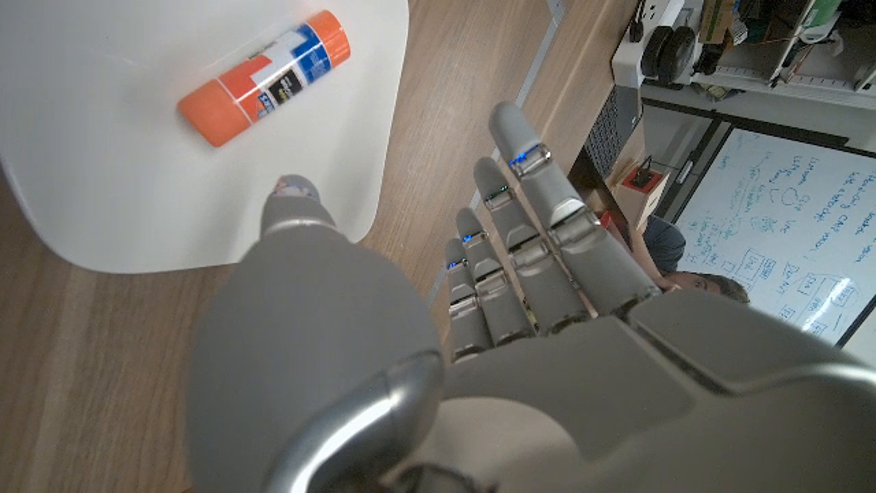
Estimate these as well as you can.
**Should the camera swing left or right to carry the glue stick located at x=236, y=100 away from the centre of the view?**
right

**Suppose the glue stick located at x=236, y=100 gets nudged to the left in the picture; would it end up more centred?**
no

